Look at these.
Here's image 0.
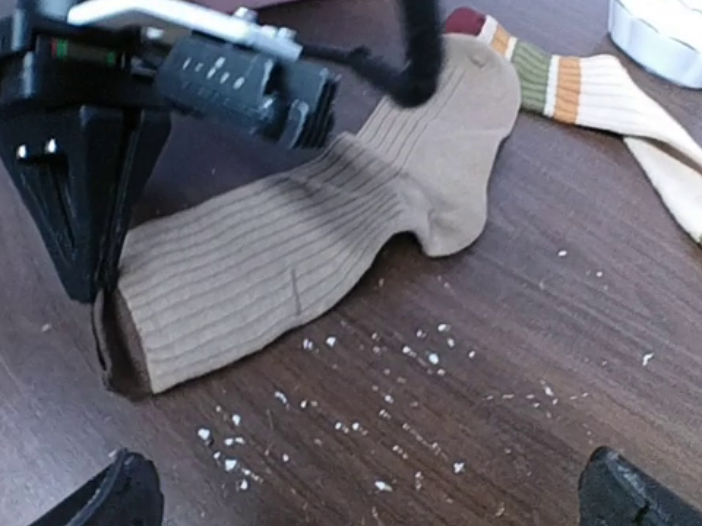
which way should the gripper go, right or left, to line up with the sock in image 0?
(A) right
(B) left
A
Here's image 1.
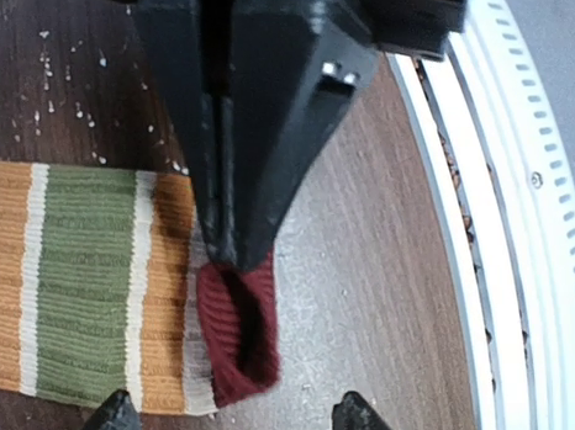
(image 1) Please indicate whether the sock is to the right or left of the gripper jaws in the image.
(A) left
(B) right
A
